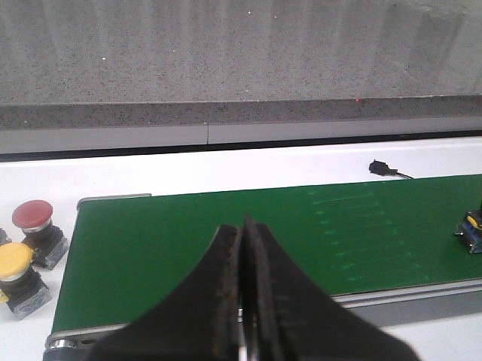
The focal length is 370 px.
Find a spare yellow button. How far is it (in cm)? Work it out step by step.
Position in the image: (15, 269)
Edges: (16, 242), (16, 278)
Size in pixels = 278 − 242 = 36 px
Physical size ≈ 3.5 cm
Depth = focal length × physical size / size in pixels = 370 × 3.5 / 36 = 36.0 cm
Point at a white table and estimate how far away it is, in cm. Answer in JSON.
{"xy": [227, 169], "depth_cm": 57.7}
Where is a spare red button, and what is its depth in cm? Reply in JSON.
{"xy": [34, 226], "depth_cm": 37.8}
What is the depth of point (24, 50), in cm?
63.7
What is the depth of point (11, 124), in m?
0.52
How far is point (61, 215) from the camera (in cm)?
48.0
